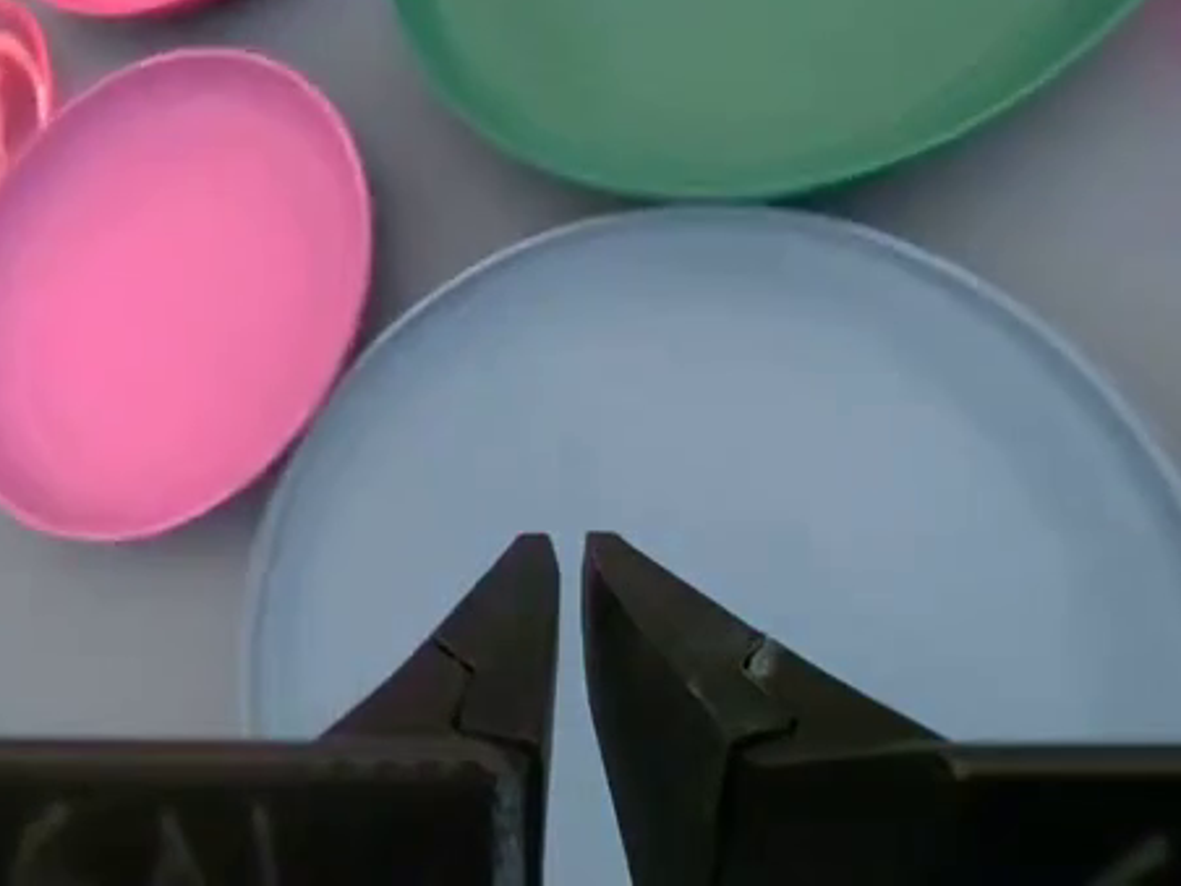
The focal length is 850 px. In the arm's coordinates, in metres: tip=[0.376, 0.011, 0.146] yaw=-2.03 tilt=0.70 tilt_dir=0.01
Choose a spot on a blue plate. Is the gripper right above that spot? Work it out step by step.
Blue plate: pixel (764, 471)
Where the gripper would land: (694, 604)
Offset right in the image ≈ 0.022 m
Offset up in the image ≈ 0.037 m
Image right, in the arm's axes = (cos(yaw), sin(yaw)) = (cos(-2.03), sin(-2.03)) = (-0.443, -0.896)
Image up, in the arm's axes = (-sin(yaw), cos(yaw)) = (0.896, -0.443)
Move = offset right × image right + offset up × image up = 0.022 × (-0.443, -0.896) + 0.037 × (0.896, -0.443) = (0.023, -0.036) m
New position = tip + move = (0.376, 0.011) + (0.023, -0.036) = (0.399, -0.025) m
Length of the move = √(0.023² + (-0.036)²) = 0.043 m
Lined up (within 0.02 m)? 0.043 ≥ 0.02, so no
